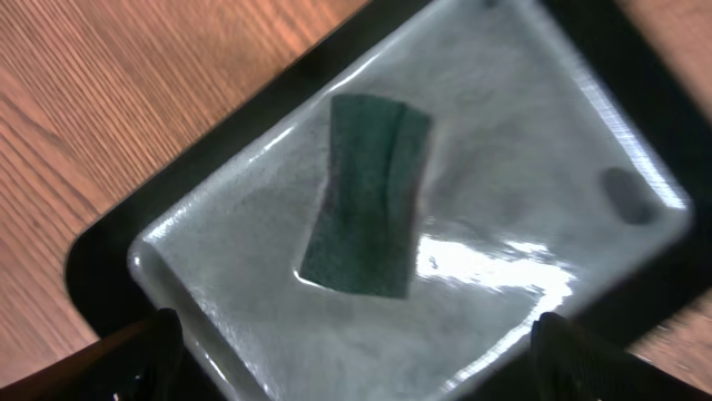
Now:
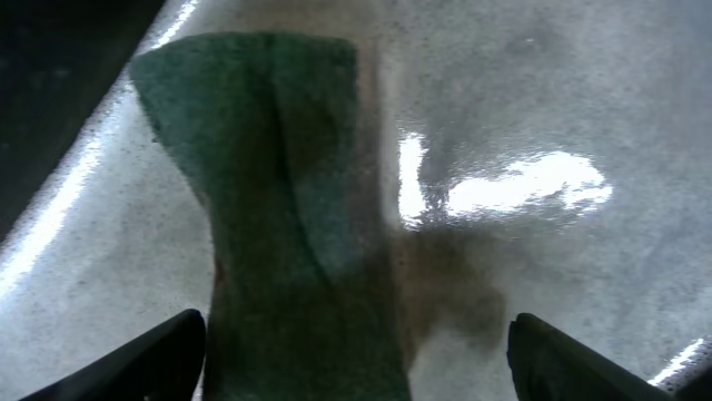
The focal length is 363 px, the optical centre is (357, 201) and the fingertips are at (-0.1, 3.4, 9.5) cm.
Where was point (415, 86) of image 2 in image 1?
[449, 141]
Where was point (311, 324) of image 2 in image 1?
[374, 234]
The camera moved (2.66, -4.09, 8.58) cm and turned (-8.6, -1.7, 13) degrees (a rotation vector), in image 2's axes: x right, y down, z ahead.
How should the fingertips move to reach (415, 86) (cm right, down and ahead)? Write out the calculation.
In image 1: (449, 141)
Lens distortion: small
Without the rotation = (449, 141) rotated by (8.6, 1.7, -13) degrees = (442, 61)
Parallax in x = 442 - 415 = 27 px
Pixels from centre = 442 - 357 = 85 px
Depth = (focal length × move right - pixels from centre × move ahead) / parallax = (363 × 2.66 - 85 × 8.58) / 27 = (965.58 - 729.3) / 27 = 236.28 / 27 = 8.8 cm
Right of the camera = (x - centre x) × depth / focal length = (415 - 357) × 8.8 / 363 = 1.4 cm
Down from the camera = (y - centre y) × depth / focal length = (86 - 201) × 8.8 / 363 = -2.8 cm
From the fingertips = (right, down, depth) - fingertips = (1.4, -2.8, 8.8) - (-0.1, 3.4, 9.5) = (1.5, -6.2, -0.7) cm
Between the fingers? no
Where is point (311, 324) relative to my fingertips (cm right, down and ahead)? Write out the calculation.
In image 1: (374, 234)
Lens distortion: small
Without the rotation = (374, 234) rotated by (8.6, 1.7, -13) degrees = (386, 174)
Parallax in y = 174 - 324 = -150 px
Pixels from centre = 174 - 201 = -27 px
Depth = (focal length × move down - pixels from centre × move ahead) / parallax = (363 × (-4.09) - (-27) × 8.58) / (-150) = (-1484.67 - (-231.66)) / (-150) = -1253.01 / (-150) = 8.4 cm
Right of the camera = (x - centre x) × depth / focal length = (311 - 357) × 8.4 / 363 = -1.1 cm
Down from the camera = (y - centre y) × depth / focal length = (324 - 201) × 8.4 / 363 = 2.8 cm
From the fingertips = (right, down, depth) - fingertips = (-1.1, 2.8, 8.4) - (-0.1, 3.4, 9.5) = (-1.0, -0.6, -1.1) cm
Between the fingers? maybe
